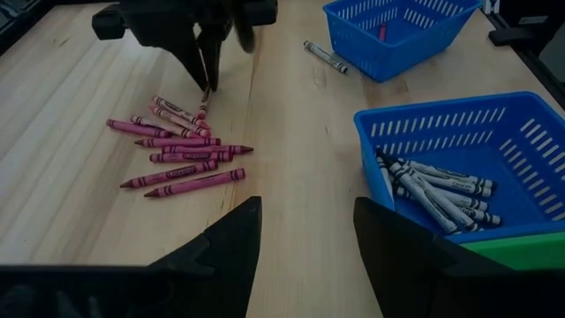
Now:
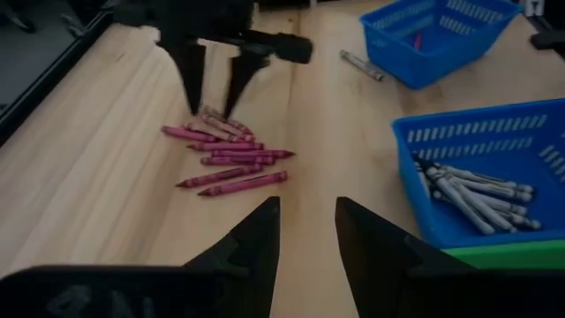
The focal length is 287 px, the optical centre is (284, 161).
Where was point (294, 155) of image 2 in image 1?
[252, 150]
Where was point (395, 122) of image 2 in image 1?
[358, 114]
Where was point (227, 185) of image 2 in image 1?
[178, 185]
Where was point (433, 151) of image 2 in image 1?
[396, 146]
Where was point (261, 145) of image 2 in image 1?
[217, 140]
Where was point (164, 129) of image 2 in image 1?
[110, 123]
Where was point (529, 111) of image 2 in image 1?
[490, 104]
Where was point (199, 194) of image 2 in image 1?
[146, 195]
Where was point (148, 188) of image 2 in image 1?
[88, 189]
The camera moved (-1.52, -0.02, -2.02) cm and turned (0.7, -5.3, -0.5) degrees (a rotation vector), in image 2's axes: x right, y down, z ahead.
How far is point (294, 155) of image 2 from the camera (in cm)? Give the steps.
Match in image 1: (252, 150)
Lens distortion: small
Corrected for the turn = (252, 150) rotated by (-0.7, 5.3, 0.5) degrees = (279, 153)
Disparity in x = 279 − 294 = -15 px
Pixels from centre = 279 − 284 = -5 px
Depth = (focal length × move right − pixels from centre × move ahead) / disparity = (287 × (-1.52) − (-5) × (-2.02)) / (-15) = (-436.24 − 10.1) / (-15) = -446.34 / (-15) = 29.8 cm
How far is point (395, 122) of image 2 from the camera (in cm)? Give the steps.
Match in image 1: (358, 114)
Lens distortion: small
Corrected for the turn = (358, 114) rotated by (-0.7, 5.3, 0.5) degrees = (387, 117)
Disparity in x = 387 − 395 = -8 px, too small to triangulate
Depth by eye ≈ 24.1 cm
